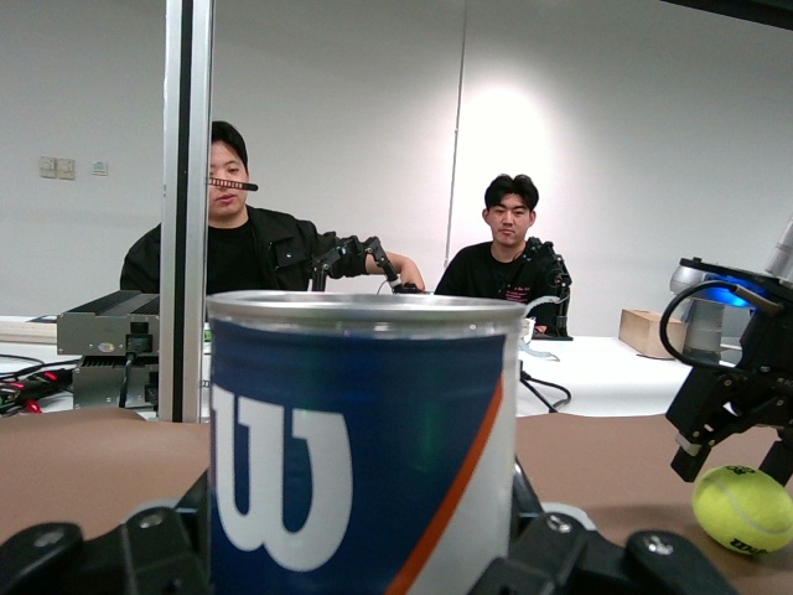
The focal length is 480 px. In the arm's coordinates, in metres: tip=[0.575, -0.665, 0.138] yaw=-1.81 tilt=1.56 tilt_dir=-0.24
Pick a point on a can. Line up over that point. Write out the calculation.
Can: at (362, 420)
Spot straight below the gripper: below the image
Offset right in the image: about 0.000 m
Offset up in the image: about -0.072 m (measured parallel to the ground, though from here the point appears above the landing spot)
Image right, in the arm's axes = (cos(yaw), sin(yaw)) = (cos(-1.81), sin(-1.81)) = (-0.237, -0.972)
Image up, in the arm's axes = (-sin(yaw), cos(yaw)) = (0.972, -0.237)
Move = offset right * image right + offset up * image up = 0.000 * (-0.237, -0.972) + (-0.072) * (0.972, -0.237) = (-0.070, 0.017) m
New position = tip + move = (0.575, -0.665) + (-0.070, 0.017) = (0.505, -0.648) m
Length of the move = sqrt((-0.070)^2 + 0.017^2) = 0.072 m
Lined up to begin with (within 0.02 m)? 0.072 >= 0.02, so no
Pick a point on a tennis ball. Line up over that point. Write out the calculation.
Tennis ball: at (741, 507)
Spot straight below the gripper: below the image
Offset right in the image: about 0.282 m
Offset up in the image: about 0.193 m
Image right, in the arm's axes = (cos(yaw), sin(yaw)) = (cos(-1.81), sin(-1.81)) = (-0.237, -0.972)
Image up, in the arm's axes = (-sin(yaw), cos(yaw)) = (0.972, -0.237)
Move = offset right * image right + offset up * image up = 0.282 * (-0.237, -0.972) + 0.193 * (0.972, -0.237) = (0.121, -0.320) m
New position = tip + move = (0.575, -0.665) + (0.121, -0.320) = (0.696, -0.985) m
Length of the move = sqrt(0.121^2 + (-0.320)^2) = 0.342 m
Lined up to begin with (within 0.02 m)? 0.342 >= 0.02, so no
